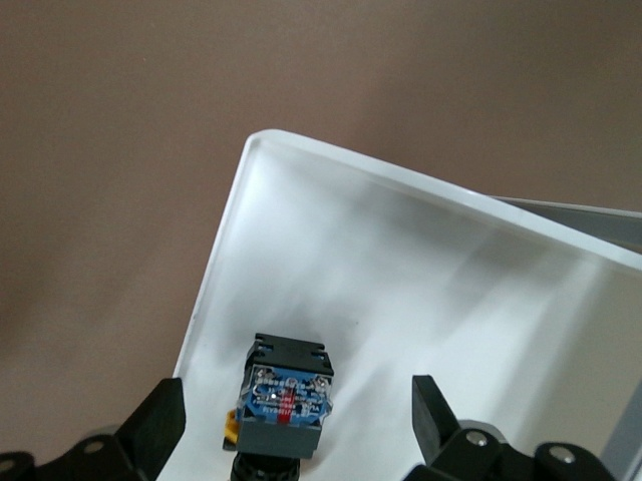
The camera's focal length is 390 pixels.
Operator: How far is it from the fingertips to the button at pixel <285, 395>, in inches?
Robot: Distance is 0.6 in.
